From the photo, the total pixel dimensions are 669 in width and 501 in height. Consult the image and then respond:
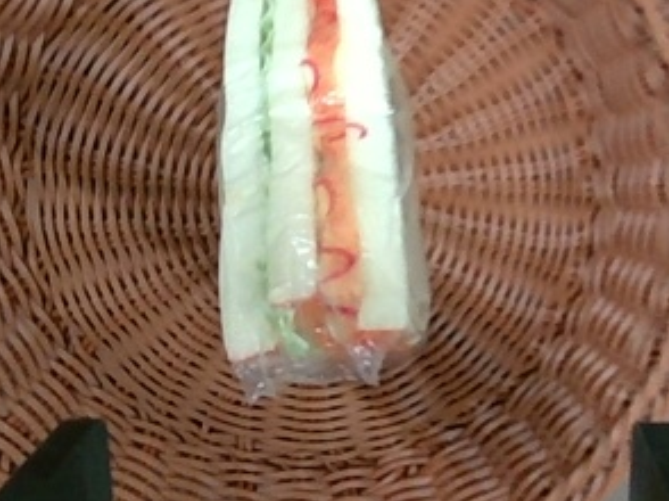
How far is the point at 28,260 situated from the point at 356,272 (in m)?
0.170

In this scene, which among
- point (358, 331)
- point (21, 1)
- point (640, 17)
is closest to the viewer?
point (358, 331)

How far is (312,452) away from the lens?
0.358 meters

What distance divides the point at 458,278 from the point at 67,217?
15.0cm

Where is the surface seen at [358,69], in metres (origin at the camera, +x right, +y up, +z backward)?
(0.007, 0.053, -0.257)

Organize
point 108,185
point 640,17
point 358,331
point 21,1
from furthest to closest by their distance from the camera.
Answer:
point 108,185 > point 21,1 > point 640,17 > point 358,331

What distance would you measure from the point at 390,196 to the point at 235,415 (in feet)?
0.495

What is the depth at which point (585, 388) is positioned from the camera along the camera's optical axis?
324 mm

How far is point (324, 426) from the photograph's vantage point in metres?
0.356

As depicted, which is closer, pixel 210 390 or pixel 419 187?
pixel 419 187

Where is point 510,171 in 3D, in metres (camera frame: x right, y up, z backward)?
(0.067, 0.030, -0.329)

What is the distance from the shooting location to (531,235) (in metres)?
0.335

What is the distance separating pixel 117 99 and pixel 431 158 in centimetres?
11.9

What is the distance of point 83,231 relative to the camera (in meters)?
0.346

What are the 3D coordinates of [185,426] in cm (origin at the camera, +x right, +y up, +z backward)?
(-5.6, -6.7, -36.1)

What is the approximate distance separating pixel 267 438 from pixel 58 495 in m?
0.223

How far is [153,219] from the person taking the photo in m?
0.343

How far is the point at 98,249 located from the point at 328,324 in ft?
0.487

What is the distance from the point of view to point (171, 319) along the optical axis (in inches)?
13.76

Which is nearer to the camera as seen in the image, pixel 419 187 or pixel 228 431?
pixel 419 187

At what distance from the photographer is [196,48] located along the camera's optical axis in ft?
1.084

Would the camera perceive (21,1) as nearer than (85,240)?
Yes

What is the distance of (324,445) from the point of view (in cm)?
35.7
